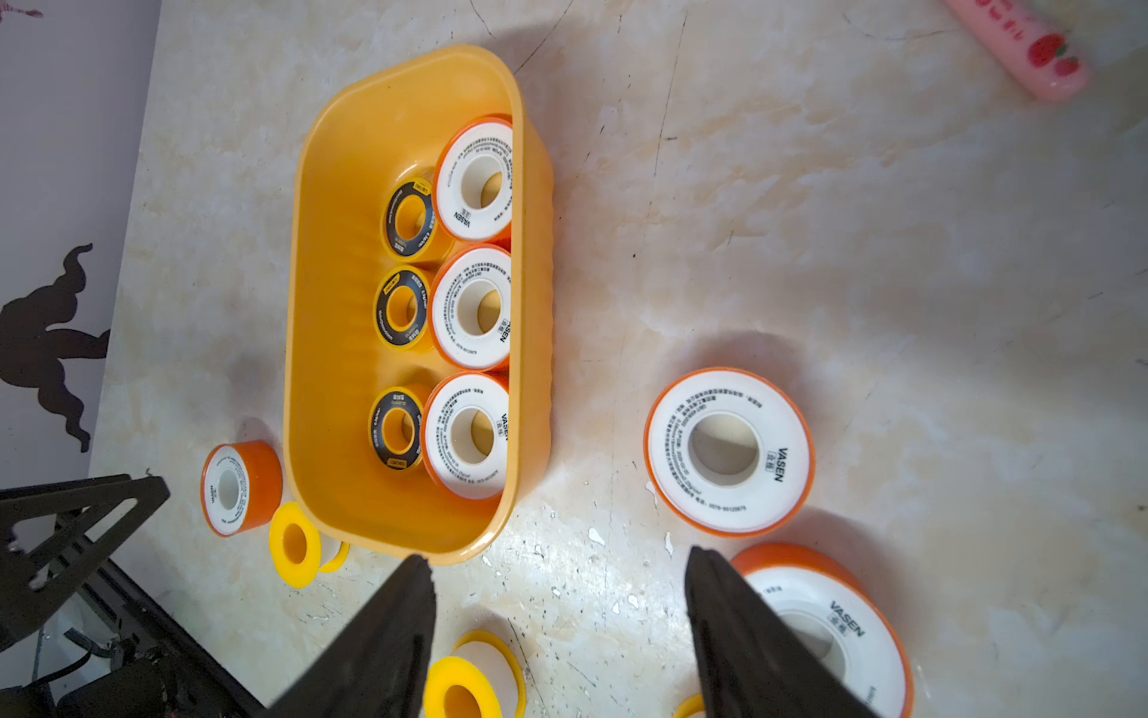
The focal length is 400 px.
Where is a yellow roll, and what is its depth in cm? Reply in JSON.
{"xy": [305, 551], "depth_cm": 30.6}
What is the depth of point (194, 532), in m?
0.396
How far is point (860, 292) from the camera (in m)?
0.187
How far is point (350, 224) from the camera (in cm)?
28.4
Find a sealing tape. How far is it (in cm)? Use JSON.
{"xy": [731, 462], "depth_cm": 20.6}
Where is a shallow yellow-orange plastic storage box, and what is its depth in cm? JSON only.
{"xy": [384, 128], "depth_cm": 26.6}
